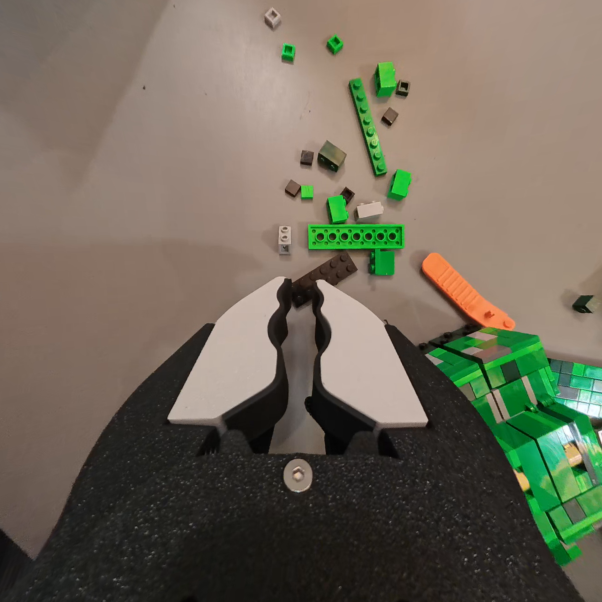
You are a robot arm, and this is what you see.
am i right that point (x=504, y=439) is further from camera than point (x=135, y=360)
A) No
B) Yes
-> A
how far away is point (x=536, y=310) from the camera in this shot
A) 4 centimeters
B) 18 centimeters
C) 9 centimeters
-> B
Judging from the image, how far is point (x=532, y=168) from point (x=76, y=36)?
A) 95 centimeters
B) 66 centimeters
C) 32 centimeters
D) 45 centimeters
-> C
